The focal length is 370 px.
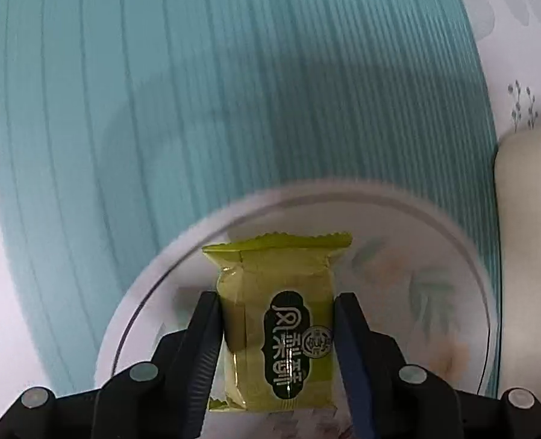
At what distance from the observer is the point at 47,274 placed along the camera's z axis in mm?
121

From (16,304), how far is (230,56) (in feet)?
0.422

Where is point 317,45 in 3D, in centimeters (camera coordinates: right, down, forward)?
(1.9, -7.2, 14.0)

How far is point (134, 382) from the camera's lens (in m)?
0.071

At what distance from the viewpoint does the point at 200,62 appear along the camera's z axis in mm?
130

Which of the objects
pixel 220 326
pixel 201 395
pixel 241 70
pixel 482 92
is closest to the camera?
pixel 201 395

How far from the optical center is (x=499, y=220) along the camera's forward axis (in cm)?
16.9

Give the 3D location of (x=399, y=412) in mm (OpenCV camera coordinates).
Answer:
(27, 41, 67)

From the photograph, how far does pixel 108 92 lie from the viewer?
12.2 centimetres

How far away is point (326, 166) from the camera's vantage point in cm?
14.5

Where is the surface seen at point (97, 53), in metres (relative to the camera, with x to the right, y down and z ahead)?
(-0.066, -0.063, 0.120)

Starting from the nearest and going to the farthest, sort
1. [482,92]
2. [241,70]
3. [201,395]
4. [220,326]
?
[201,395] → [220,326] → [241,70] → [482,92]

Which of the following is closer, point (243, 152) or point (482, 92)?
point (243, 152)

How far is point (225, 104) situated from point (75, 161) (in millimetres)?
60

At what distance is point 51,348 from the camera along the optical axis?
0.123 metres

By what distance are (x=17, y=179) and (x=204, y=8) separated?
98 millimetres

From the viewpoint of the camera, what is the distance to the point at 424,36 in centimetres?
15.3

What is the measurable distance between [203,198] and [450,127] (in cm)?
11.9

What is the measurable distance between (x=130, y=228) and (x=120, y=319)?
0.035 metres

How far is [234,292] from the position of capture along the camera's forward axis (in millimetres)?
114

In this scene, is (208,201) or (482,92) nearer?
(208,201)

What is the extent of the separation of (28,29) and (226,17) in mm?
82

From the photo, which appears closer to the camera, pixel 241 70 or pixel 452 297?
pixel 241 70
